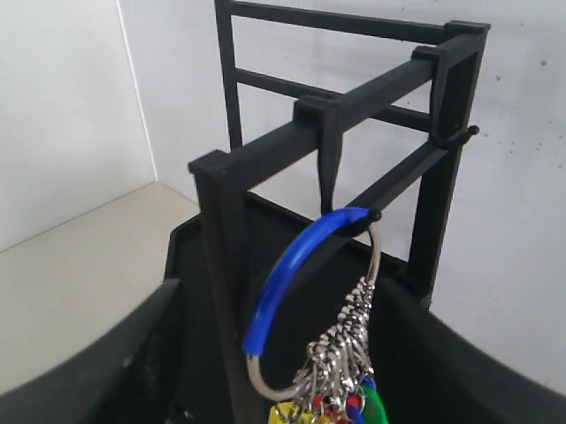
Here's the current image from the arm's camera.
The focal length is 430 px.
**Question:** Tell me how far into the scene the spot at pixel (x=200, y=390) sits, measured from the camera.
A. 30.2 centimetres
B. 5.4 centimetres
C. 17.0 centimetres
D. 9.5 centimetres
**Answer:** A. 30.2 centimetres

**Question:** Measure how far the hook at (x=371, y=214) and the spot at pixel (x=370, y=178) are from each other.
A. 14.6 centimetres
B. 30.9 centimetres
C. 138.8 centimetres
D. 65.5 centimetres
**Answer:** B. 30.9 centimetres

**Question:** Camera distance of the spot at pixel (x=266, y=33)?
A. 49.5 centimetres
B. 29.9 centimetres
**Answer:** A. 49.5 centimetres

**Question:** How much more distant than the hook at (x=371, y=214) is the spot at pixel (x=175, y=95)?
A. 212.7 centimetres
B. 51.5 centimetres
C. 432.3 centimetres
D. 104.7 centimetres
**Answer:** B. 51.5 centimetres

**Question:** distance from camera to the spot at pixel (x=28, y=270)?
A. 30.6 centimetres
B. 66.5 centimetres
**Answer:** B. 66.5 centimetres

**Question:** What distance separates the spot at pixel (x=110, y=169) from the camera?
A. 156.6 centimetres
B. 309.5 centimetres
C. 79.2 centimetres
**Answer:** C. 79.2 centimetres

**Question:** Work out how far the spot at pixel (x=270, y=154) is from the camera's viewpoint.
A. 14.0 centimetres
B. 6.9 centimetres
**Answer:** A. 14.0 centimetres

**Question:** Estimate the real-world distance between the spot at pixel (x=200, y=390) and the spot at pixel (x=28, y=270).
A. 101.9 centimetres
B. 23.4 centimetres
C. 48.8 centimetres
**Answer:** C. 48.8 centimetres

